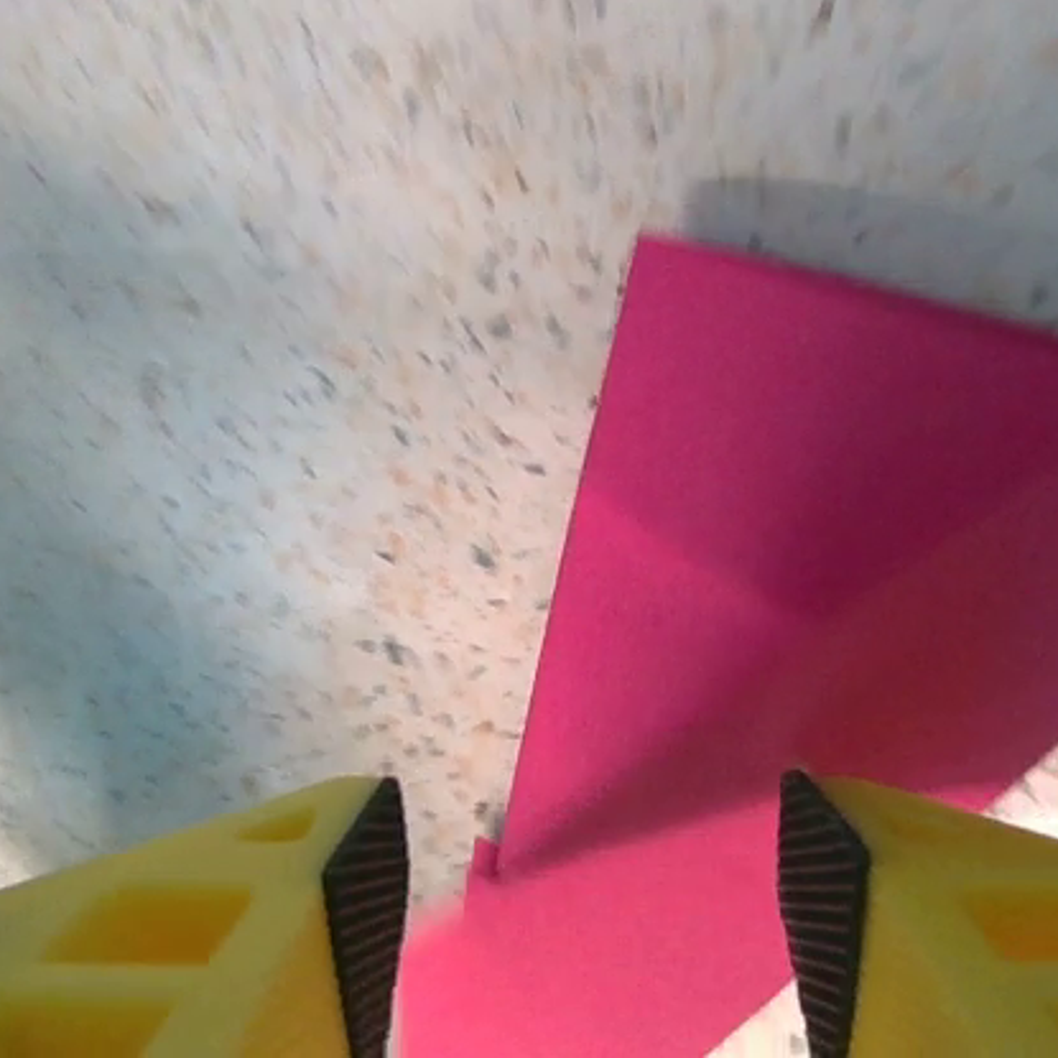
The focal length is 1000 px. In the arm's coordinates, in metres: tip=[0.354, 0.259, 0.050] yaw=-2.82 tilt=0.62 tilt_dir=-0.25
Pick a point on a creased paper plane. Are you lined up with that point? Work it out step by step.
Creased paper plane: at (857, 523)
Spot straight below the gripper: (758, 688)
Offset right in the picture ≈ 0.012 m
Offset up in the picture ≈ 0.023 m
Picture right, in the arm's axes = (cos(yaw), sin(yaw)) = (cos(-2.82), sin(-2.82)) = (-0.949, -0.316)
Picture up, in the arm's axes = (-sin(yaw), cos(yaw)) = (0.316, -0.949)
Move = offset right × picture right + offset up × picture up = 0.012 × (-0.949, -0.316) + 0.023 × (0.316, -0.949) = (-0.004, -0.026) m
New position = tip + move = (0.354, 0.259) + (-0.004, -0.026) = (0.350, 0.233) m
Distance to move = √((-0.004)² + (-0.026)²) = 0.026 m
Lined up (within 0.02 m)? 0.026 ≥ 0.02, so no
